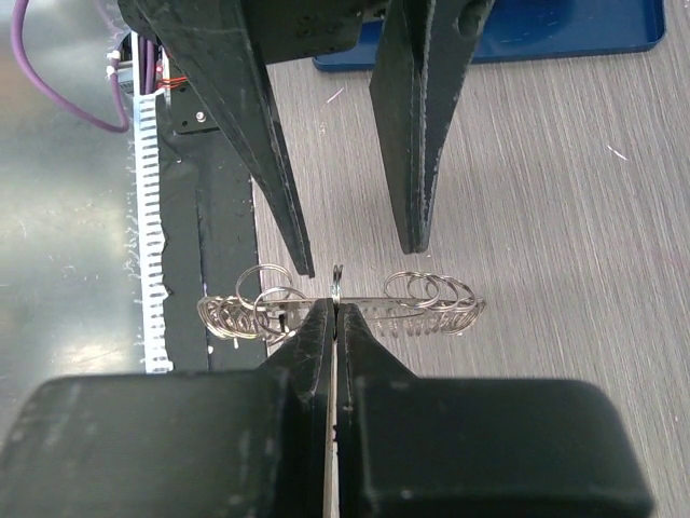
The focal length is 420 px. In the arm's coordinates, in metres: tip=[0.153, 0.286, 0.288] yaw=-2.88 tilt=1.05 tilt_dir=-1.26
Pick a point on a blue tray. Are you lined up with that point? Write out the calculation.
Blue tray: pixel (525, 29)
Where the gripper would land if lowered straight down: (364, 324)
Error right in the image ≈ 0.170 m
Error up in the image ≈ 0.306 m
Image right, in the arm's axes = (cos(yaw), sin(yaw)) = (cos(-2.88), sin(-2.88)) = (-0.966, -0.259)
Image up, in the arm's axes = (-sin(yaw), cos(yaw)) = (0.259, -0.966)
Move = error right × image right + error up × image up = 0.170 × (-0.966, -0.259) + 0.306 × (0.259, -0.966) = (-0.085, -0.340) m
Goal = tip + move = (0.153, 0.286) + (-0.085, -0.340) = (0.068, -0.054) m
Distance to move = √((-0.085)² + (-0.340)²) = 0.350 m
Lined up (within 0.02 m)? 0.350 ≥ 0.02, so no
